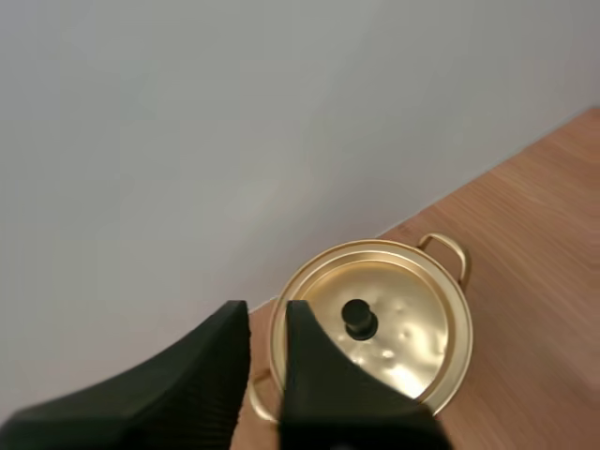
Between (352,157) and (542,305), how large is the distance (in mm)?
226

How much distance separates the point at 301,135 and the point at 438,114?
14.9 centimetres

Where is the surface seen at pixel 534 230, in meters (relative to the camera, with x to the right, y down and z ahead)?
(0.243, 0.006, 0.386)

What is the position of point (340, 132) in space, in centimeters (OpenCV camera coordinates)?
(3.0, -8.2, 32.6)

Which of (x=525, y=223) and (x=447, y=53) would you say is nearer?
(x=447, y=53)

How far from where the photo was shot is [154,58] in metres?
0.22

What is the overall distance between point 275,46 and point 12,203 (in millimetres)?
209

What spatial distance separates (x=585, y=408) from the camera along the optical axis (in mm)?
285

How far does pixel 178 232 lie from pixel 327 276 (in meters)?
0.14

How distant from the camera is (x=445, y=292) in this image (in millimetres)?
303

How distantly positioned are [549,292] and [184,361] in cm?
37.3

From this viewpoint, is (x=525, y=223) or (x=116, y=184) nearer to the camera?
(x=116, y=184)

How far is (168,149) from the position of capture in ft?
0.88

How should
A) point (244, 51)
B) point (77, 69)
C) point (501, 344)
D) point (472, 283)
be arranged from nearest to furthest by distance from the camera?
point (77, 69) → point (244, 51) → point (501, 344) → point (472, 283)

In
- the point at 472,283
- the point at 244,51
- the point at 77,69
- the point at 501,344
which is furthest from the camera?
the point at 472,283

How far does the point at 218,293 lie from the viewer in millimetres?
399

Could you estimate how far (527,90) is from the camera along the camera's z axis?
1.291ft

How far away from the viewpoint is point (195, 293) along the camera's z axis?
384 millimetres

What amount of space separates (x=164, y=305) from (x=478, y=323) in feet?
1.03

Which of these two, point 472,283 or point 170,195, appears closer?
point 170,195

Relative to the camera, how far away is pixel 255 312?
43.9cm

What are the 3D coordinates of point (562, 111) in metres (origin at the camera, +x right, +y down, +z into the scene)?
(0.316, -0.140, 0.445)

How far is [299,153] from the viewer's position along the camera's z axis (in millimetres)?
322
